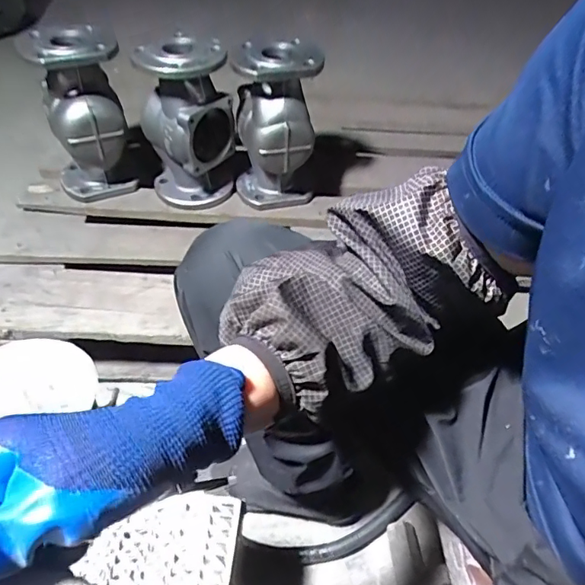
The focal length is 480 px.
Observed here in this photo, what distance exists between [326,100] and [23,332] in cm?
78.7

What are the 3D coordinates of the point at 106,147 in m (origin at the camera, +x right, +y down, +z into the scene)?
(-0.328, -0.256, 0.850)

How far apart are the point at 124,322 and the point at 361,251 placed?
54.4 centimetres

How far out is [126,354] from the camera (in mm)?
841

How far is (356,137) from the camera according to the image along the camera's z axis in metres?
1.138

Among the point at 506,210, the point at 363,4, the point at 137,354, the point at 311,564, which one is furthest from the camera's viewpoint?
the point at 363,4

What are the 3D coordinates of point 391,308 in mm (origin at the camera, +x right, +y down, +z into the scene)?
(62, 10, 303)

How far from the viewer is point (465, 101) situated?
127.1 centimetres

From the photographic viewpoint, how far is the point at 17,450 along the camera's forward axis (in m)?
0.211

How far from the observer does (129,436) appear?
0.224m

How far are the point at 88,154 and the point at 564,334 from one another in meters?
0.845

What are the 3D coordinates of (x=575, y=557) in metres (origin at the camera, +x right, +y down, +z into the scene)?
(0.168, 0.157, 0.287)

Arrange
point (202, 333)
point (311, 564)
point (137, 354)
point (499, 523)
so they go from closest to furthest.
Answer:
point (499, 523) → point (202, 333) → point (311, 564) → point (137, 354)

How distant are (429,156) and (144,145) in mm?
626

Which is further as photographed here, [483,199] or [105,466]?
[483,199]

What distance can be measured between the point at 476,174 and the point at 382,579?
58.5 centimetres

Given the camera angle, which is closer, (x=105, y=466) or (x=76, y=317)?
(x=105, y=466)

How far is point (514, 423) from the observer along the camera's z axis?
363 millimetres

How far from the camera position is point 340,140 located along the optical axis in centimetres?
111.1

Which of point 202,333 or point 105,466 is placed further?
point 202,333

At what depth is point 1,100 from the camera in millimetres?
881

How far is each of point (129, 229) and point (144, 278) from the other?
0.476 ft

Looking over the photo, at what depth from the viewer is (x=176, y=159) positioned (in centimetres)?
89.3
